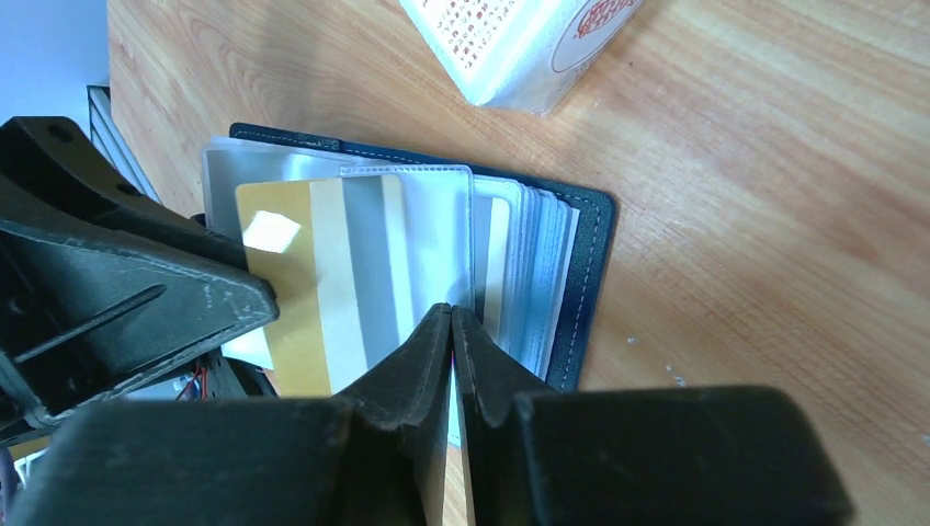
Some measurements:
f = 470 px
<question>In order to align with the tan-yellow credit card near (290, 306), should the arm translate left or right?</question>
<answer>Left.</answer>
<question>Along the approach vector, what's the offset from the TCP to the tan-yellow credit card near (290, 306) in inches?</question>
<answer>0.2 inches.</answer>
